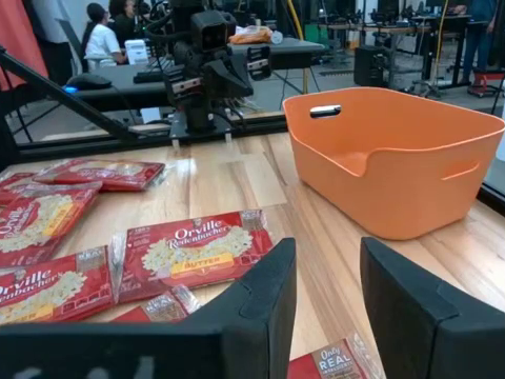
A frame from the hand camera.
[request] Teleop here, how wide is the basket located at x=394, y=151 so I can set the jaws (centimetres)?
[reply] Best guess: 23.9 centimetres.
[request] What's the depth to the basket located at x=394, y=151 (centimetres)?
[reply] Depth: 32.2 centimetres.
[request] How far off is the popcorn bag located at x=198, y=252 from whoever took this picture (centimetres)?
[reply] 36.5 centimetres.
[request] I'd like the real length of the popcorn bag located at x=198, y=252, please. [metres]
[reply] 0.155 metres or so.
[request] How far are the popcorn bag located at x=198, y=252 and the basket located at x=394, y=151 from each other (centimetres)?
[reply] Roughly 22.7 centimetres in a straight line.
